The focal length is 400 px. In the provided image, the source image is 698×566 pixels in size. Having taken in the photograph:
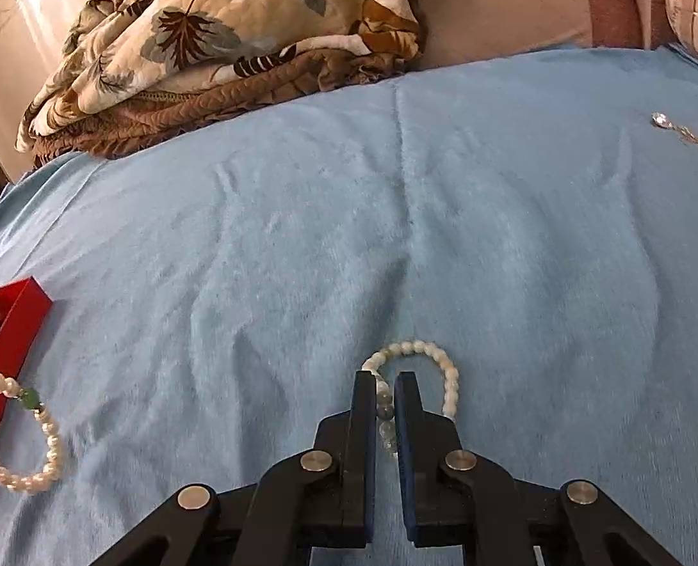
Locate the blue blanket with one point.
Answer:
(513, 253)

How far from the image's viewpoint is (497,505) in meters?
0.06

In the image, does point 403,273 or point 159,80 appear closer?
point 403,273

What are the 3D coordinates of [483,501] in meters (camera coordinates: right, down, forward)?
(0.024, 0.040, 0.061)

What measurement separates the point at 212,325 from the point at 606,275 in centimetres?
22.3

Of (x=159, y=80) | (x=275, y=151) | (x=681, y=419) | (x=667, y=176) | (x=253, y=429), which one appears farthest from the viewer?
(x=159, y=80)

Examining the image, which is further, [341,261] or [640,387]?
[341,261]

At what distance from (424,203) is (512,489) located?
20.7 cm

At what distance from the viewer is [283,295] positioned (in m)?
0.23

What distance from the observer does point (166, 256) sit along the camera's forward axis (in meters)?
0.29

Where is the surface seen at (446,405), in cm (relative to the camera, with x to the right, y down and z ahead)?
(4.0, 5.1, 15.4)

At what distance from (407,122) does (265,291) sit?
0.21 meters

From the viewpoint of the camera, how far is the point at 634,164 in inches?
8.55

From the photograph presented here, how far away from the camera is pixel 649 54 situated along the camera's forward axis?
1.152 ft

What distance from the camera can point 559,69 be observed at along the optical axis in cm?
35.4

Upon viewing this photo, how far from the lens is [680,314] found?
0.14 meters

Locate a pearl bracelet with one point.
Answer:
(9, 439)

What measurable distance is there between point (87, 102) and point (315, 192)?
481 mm

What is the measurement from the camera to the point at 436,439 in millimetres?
86

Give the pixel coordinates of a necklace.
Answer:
[689,135]
